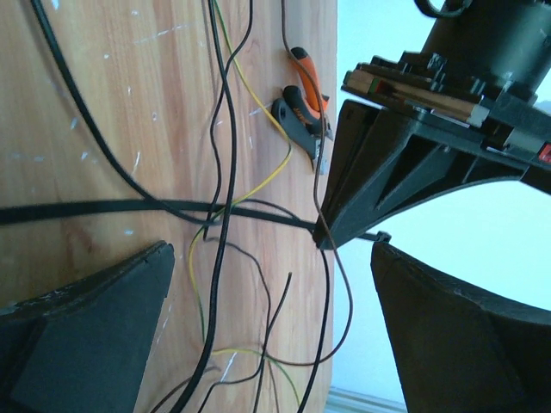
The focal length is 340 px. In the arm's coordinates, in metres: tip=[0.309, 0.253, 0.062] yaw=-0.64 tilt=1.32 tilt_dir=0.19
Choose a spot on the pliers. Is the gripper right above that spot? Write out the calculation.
Pliers: at (295, 111)
Where the gripper would land: (176, 241)
Error right in the image ~ 0.167 m
Error up in the image ~ 0.093 m
Image right, in the arm's axes = (cos(yaw), sin(yaw)) = (cos(-0.64), sin(-0.64)) = (0.802, -0.597)
Image up, in the arm's axes = (-sin(yaw), cos(yaw)) = (0.597, 0.802)
Move = error right * image right + error up * image up = 0.167 * (0.802, -0.597) + 0.093 * (0.597, 0.802) = (0.189, -0.025) m
Target = tip + move = (0.309, 0.253) + (0.189, -0.025) = (0.498, 0.228) m
Distance to move = sqrt(0.189**2 + (-0.025)**2) = 0.191 m
Lined up (within 0.02 m)? 0.191 >= 0.02, so no
